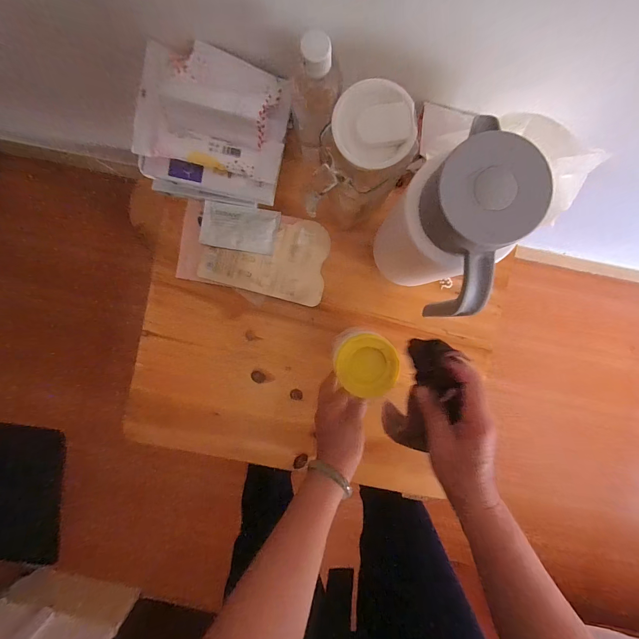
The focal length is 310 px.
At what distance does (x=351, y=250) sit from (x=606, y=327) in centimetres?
109.1

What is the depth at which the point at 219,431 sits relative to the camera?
0.507 metres

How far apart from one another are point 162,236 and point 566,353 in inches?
52.22

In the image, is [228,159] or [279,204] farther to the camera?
[279,204]

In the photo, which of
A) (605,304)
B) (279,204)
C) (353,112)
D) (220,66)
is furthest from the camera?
(605,304)

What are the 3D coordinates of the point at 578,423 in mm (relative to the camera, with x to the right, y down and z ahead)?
(955, 382, 1148)

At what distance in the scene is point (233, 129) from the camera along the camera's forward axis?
384 millimetres

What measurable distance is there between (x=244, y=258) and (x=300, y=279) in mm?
95

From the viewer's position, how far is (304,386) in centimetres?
51.9

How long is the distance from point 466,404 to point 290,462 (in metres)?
0.326

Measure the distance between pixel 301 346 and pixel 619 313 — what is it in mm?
1158

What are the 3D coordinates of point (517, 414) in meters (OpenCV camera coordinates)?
(0.756, 0.365, 1.192)

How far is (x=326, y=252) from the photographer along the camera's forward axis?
1.641ft

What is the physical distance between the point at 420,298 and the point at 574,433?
3.716ft

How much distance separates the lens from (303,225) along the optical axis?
0.496 meters

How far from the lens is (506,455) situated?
121.1 cm

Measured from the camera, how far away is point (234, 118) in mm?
375

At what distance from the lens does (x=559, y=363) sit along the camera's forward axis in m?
1.137

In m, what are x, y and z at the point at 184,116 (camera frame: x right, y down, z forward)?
(-0.168, -0.252, 0.386)

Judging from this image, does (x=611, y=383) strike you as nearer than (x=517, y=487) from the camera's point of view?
Yes

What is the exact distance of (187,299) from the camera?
20.06 inches

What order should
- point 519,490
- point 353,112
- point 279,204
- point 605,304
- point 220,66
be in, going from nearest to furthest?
point 353,112 → point 220,66 → point 279,204 → point 605,304 → point 519,490

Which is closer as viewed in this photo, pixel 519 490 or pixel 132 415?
pixel 132 415
